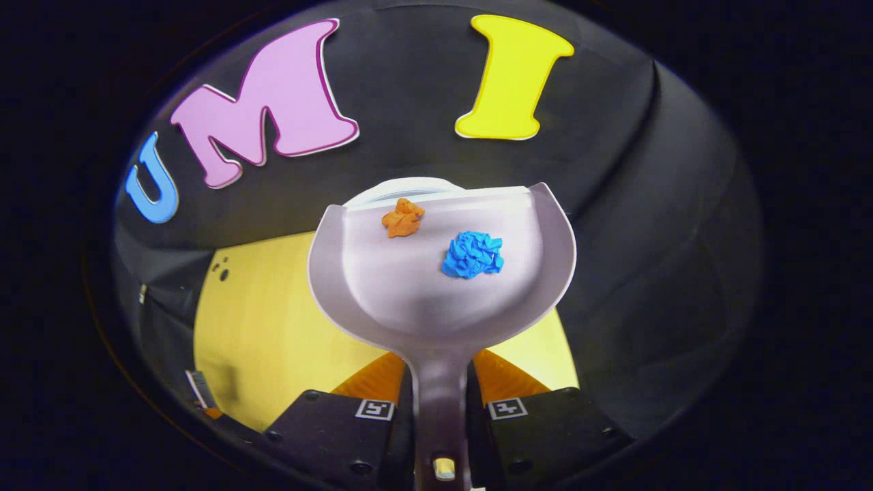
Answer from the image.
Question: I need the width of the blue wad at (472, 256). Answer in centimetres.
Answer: About 4.5 cm.

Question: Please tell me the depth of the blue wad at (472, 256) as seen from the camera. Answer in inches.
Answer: About 6.7 in.

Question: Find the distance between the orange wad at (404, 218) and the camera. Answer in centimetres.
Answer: About 19.3 cm.

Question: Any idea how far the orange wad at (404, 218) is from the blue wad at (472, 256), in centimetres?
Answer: About 7.3 cm.

